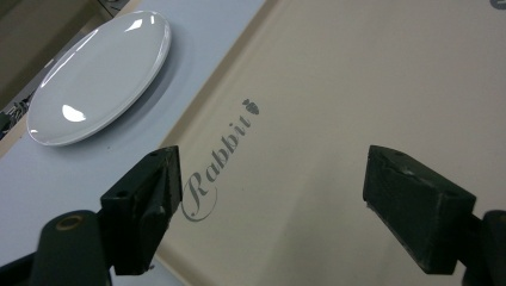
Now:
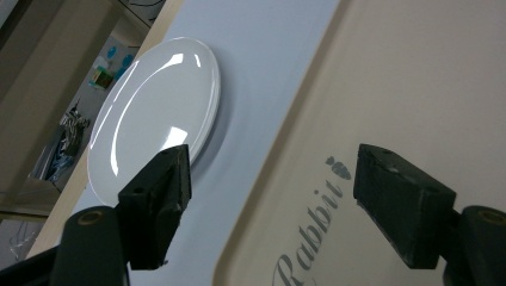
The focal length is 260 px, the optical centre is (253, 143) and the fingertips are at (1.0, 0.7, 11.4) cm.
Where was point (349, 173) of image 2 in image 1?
[258, 110]
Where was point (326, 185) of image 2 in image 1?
[239, 119]
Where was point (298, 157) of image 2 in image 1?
[222, 100]
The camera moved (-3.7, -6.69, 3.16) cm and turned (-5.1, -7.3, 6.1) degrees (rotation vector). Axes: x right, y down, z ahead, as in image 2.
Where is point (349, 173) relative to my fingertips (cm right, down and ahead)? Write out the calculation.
Match in image 1: (258, 110)
Lens distortion: small
Without the rotation = (258, 110) rotated by (5.1, 7.3, -6.1) degrees = (287, 84)
Shift in y = 84 - 173 = -89 px
Pixels from centre = 84 - 143 = -59 px
Depth = (focal length · move down - pixels from centre · move ahead) / shift = (260 · (-6.69) - (-59) · 3.16) / (-89) = (-1739.4 - (-186.44)) / (-89) = -1552.96 / (-89) = 17.4 cm
Right of the camera = (x - centre x) · depth / focal length = (349 - 253) · 17.4 / 260 = 6.4 cm
Down from the camera = (y - centre y) · depth / focal length = (173 - 143) · 17.4 / 260 = 2.0 cm
Offset = (right, down, depth) - fingertips = (6.4, 2.0, 17.4) - (1.0, 0.7, 11.4) = (5.4, 1.3, 6.0) cm
Between the fingers? no
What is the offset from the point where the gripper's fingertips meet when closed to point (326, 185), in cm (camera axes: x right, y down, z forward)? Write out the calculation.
Match in image 1: (239, 119)
Lens distortion: small
Without the rotation = (239, 119) rotated by (5.1, 7.3, -6.1) degrees = (268, 95)
Shift in y = 95 - 185 = -90 px
Pixels from centre = 95 - 143 = -48 px
Depth = (focal length · move down - pixels from centre · move ahead) / shift = (260 · (-6.69) - (-48) · 3.16) / (-90) = (-1739.4 - (-151.68)) / (-90) = -1587.72 / (-90) = 17.6 cm
Right of the camera = (x - centre x) · depth / focal length = (326 - 253) · 17.6 / 260 = 4.9 cm
Down from the camera = (y - centre y) · depth / focal length = (185 - 143) · 17.6 / 260 = 2.8 cm
Offset = (right, down, depth) - fingertips = (4.9, 2.8, 17.6) - (1.0, 0.7, 11.4) = (3.9, 2.1, 6.2) cm
Between the fingers? no
